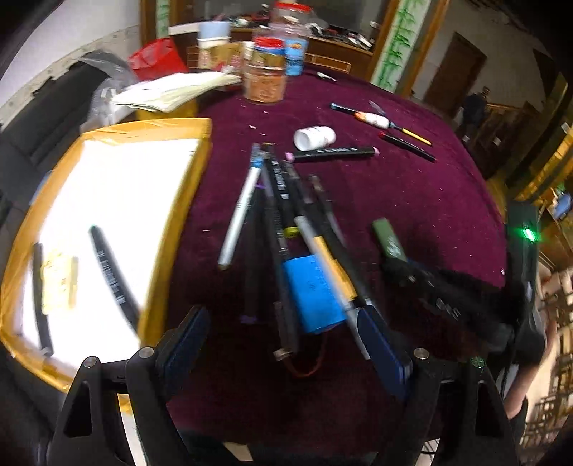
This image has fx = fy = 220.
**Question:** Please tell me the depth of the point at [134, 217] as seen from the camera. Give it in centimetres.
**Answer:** 20cm

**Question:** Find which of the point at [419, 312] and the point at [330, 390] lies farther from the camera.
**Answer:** the point at [419, 312]

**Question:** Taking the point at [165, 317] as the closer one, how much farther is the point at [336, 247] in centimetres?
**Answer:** 5cm

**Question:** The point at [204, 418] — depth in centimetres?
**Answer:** 13cm

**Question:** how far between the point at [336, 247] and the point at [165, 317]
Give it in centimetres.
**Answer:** 17cm

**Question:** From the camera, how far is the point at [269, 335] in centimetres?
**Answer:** 17cm

